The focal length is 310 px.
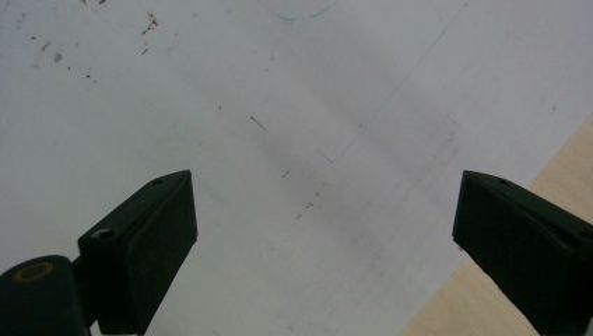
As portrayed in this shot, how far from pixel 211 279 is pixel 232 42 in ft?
0.542

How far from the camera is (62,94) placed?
0.667ft

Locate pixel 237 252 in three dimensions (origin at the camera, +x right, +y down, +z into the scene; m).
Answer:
(-0.042, 0.060, 0.215)

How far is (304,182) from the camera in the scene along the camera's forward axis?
21.4 cm

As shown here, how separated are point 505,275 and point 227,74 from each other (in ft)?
0.615

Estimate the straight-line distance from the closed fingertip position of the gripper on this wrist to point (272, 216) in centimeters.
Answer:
10.9

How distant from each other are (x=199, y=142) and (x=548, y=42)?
257 mm

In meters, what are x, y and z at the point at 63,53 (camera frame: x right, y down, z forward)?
(-0.155, -0.076, 0.202)

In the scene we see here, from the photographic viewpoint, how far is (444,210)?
0.220 m

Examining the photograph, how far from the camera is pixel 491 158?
0.219 meters

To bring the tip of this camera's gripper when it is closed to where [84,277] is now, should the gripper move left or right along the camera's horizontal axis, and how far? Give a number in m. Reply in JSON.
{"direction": "left", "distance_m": 0.052}

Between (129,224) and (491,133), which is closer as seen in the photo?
(129,224)

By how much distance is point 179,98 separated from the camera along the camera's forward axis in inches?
8.14

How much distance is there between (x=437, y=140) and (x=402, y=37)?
77mm

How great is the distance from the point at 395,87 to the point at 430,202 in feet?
0.282

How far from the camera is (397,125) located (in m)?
0.214

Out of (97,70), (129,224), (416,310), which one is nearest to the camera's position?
(129,224)

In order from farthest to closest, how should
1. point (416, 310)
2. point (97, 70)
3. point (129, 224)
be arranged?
point (416, 310) → point (97, 70) → point (129, 224)

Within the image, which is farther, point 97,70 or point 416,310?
point 416,310

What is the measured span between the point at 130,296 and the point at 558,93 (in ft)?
0.934

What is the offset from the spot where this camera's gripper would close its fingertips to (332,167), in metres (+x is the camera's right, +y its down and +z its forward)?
(0.017, -0.007, 0.102)

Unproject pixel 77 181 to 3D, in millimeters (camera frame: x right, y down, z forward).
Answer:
(-150, 9, 207)

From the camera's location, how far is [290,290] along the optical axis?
0.717ft

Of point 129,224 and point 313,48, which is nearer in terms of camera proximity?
point 129,224

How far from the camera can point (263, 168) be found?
21.2 cm

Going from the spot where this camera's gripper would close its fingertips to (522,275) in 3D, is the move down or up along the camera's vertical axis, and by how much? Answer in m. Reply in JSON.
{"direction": "down", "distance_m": 0.019}

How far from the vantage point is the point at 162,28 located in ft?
0.667
